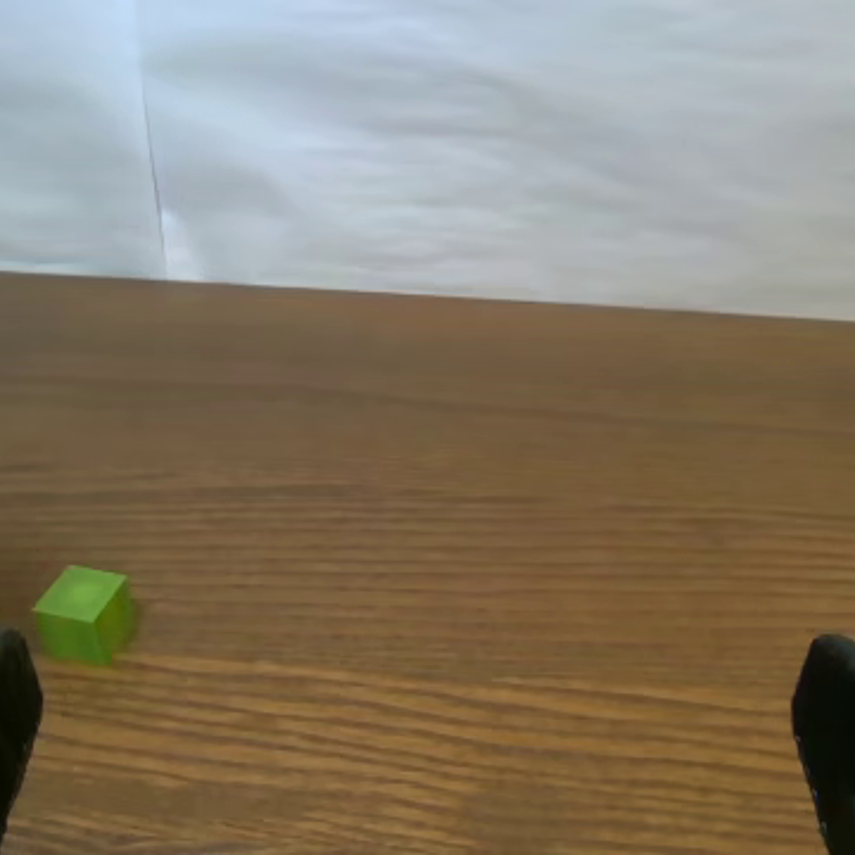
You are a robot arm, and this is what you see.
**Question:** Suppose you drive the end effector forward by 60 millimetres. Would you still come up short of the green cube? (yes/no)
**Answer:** Yes.

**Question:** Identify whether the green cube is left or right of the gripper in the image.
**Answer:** left

